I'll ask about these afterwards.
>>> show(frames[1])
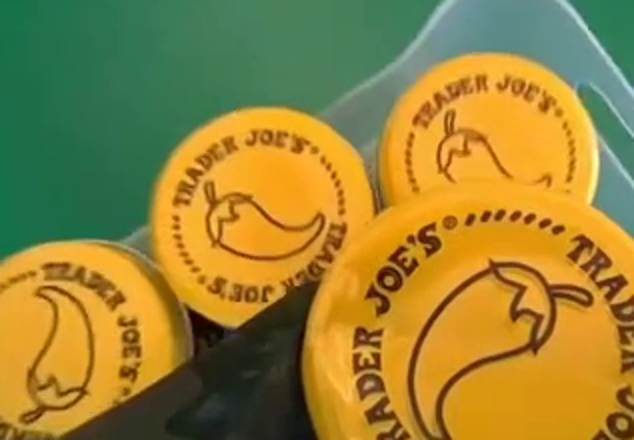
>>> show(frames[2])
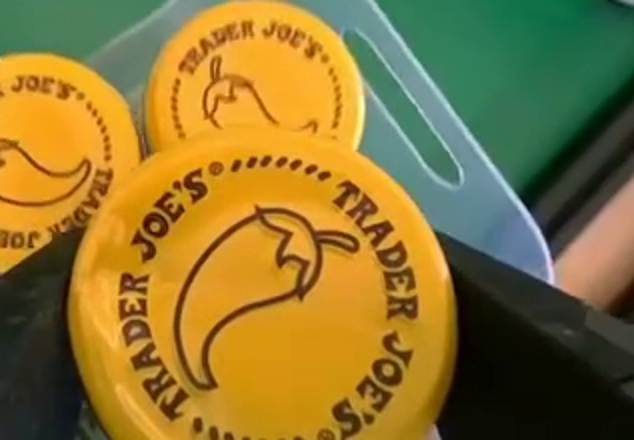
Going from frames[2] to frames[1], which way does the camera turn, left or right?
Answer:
Left.
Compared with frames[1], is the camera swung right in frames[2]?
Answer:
Yes.
